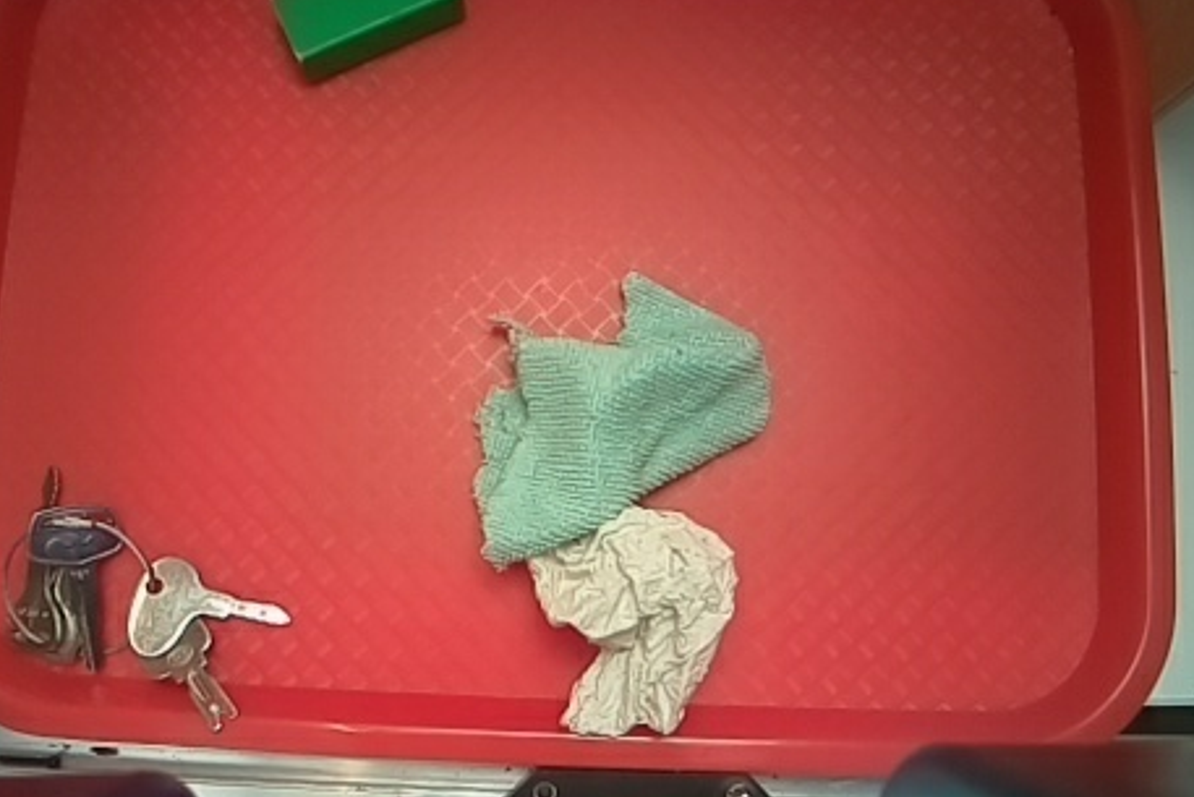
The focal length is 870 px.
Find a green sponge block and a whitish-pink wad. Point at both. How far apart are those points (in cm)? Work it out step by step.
Green sponge block: at (367, 1), depth ≈ 30.3 cm
Whitish-pink wad: at (633, 610), depth ≈ 27.7 cm
Gap in the image plane ≈ 23.4 cm
Depth gap = 30.3 - 27.7 = 2.6 cm
Straight-line distance = √(gap in the image plane² + depth gap²) = √(23.4² + 2.6²) = 23.5 cm
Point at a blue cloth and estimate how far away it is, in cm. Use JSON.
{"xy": [623, 435], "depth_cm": 28.4}
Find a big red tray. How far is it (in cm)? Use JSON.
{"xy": [1080, 273], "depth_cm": 30.6}
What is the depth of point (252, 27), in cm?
31.2
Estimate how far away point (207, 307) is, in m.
0.304
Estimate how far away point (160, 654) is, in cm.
28.2
